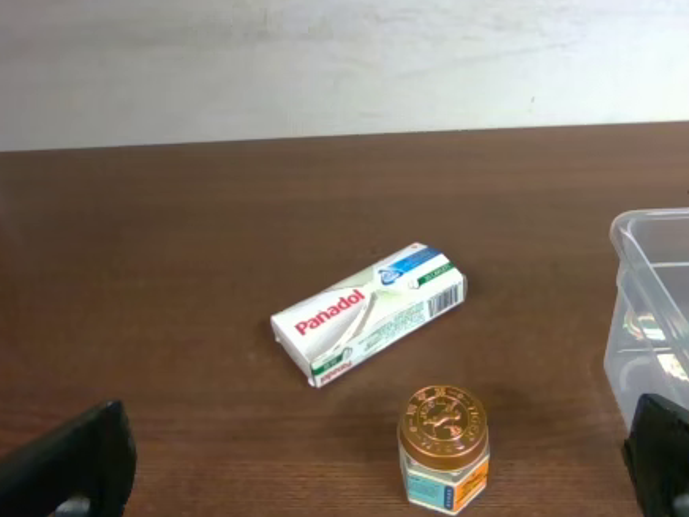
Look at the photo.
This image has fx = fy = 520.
Is the Panadol box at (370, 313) still farther away than 9 cm along the line the tool tip is pointing?
[A] No [B] Yes
B
For the Panadol box, what's the left/right correction for the gripper?
1.0 cm to the left
Moving forward 3.6 cm along where it's aimed, does the hand stay short of the jar?
[A] Yes [B] No
A
What horizontal-and-vertical displacement aligns the gripper with the jar?
[A] 2.5 cm to the right and 10.2 cm up [B] 2.5 cm to the left and 10.2 cm down [C] 2.5 cm to the left and 10.2 cm up [D] 2.5 cm to the right and 10.2 cm down
D
